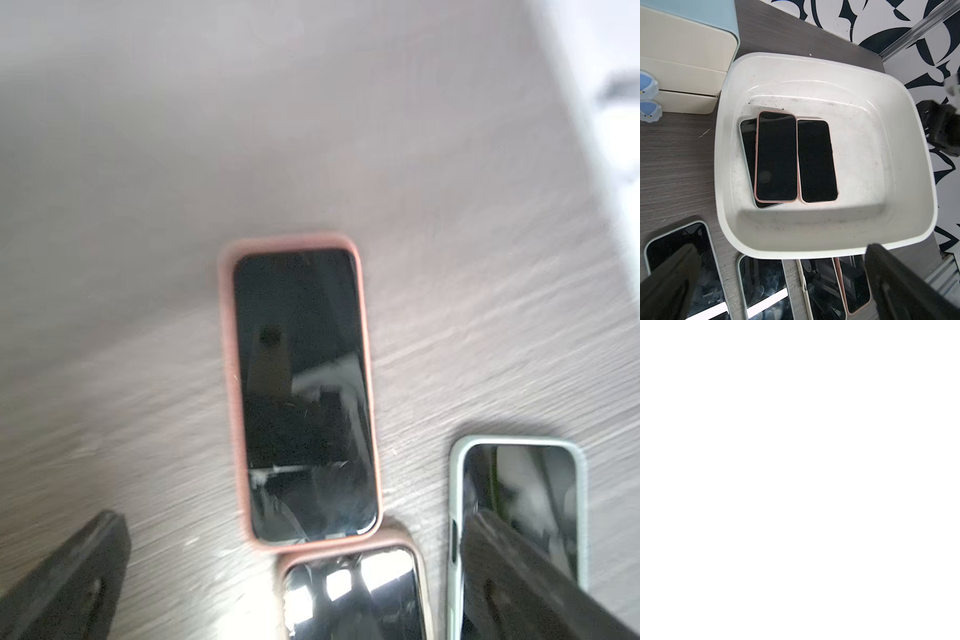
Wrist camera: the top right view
gripper approach distance the pink-cased phone near <776, 157> ... 21.5 cm
side shift to align with the pink-cased phone near <776, 157> ... Left 0.2 cm
